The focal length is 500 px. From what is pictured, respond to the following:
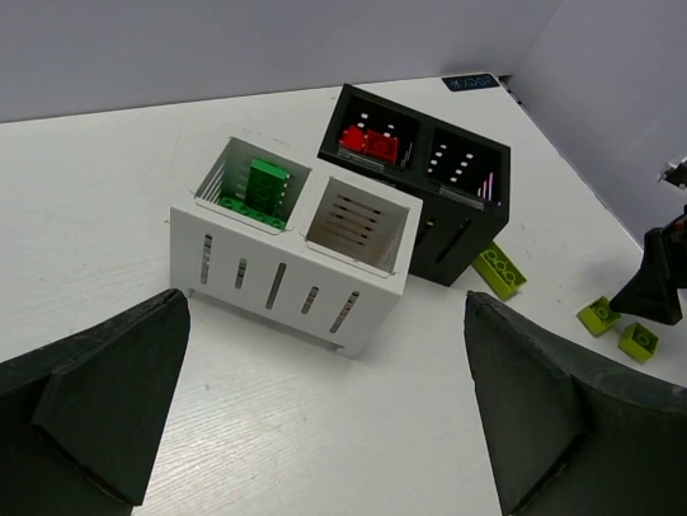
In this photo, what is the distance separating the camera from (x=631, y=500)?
6.4 cm

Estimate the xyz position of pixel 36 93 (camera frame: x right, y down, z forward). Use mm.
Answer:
(-323, -173, 514)

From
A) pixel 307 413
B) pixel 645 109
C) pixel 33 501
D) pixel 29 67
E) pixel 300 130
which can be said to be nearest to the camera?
pixel 33 501

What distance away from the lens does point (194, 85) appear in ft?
1.96

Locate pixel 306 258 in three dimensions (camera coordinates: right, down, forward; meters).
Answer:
(-0.028, 0.000, 0.381)

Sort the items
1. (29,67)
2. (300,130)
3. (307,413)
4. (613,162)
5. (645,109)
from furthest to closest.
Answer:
(613,162)
(645,109)
(300,130)
(29,67)
(307,413)

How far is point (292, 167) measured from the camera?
1.423 feet

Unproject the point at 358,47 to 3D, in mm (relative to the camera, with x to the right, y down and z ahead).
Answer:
(21, -284, 665)

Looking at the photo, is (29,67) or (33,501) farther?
(29,67)

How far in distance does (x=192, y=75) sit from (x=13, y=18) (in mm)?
185

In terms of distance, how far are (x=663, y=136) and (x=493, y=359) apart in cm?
72.7

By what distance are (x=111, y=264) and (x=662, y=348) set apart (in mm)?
632

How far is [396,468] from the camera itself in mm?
444

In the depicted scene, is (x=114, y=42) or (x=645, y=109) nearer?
(x=114, y=42)

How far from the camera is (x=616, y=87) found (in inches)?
28.59

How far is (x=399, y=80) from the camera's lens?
29.78 inches

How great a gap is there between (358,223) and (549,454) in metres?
0.39

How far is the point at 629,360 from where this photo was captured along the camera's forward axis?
1.906 feet

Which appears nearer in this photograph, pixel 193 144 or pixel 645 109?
pixel 193 144

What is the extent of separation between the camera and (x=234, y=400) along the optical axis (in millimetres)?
437

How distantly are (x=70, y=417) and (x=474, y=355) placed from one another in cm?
9.7

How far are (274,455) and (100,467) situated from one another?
347 mm

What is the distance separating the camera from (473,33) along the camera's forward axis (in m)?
0.74
